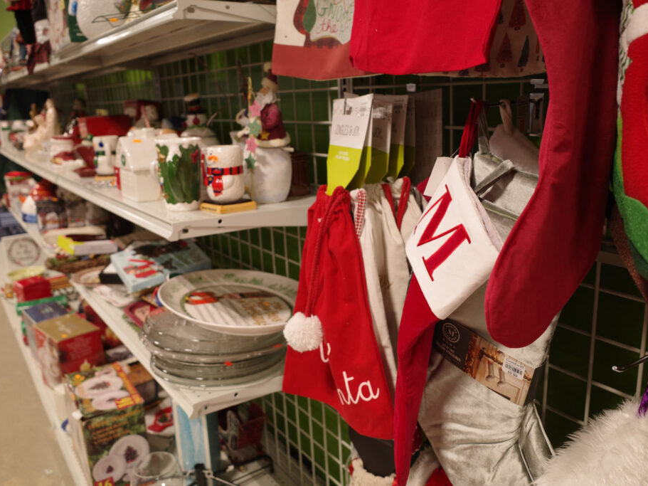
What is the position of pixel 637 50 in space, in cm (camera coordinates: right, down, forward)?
(24, -15, 40)

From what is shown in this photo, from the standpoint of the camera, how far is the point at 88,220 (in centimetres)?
238

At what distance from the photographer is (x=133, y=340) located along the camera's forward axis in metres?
1.42

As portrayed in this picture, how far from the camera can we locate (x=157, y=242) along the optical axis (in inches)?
71.0

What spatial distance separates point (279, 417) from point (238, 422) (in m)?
0.18

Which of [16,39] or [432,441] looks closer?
[432,441]

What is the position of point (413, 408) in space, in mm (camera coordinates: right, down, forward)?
(128, 237, 742)

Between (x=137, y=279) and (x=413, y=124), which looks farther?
(x=137, y=279)

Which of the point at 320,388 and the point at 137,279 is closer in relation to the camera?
the point at 320,388

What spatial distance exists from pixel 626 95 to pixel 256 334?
2.89ft

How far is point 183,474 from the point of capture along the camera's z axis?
55.9 inches

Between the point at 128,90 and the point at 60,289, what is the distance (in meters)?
1.14

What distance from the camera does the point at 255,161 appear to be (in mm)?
1091

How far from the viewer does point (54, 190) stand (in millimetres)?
2566

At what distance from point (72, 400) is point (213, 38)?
3.92 ft

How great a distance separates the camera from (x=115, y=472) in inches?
62.7

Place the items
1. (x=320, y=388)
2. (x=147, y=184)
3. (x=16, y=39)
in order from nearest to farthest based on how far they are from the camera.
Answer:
(x=320, y=388), (x=147, y=184), (x=16, y=39)

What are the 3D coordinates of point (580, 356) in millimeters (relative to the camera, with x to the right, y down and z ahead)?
(390, 172, 788)

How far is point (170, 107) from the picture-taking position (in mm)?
1979

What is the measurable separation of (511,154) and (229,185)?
0.57 m

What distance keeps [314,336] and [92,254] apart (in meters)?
1.51

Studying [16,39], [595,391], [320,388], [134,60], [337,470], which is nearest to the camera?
[595,391]

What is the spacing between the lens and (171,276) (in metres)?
1.55
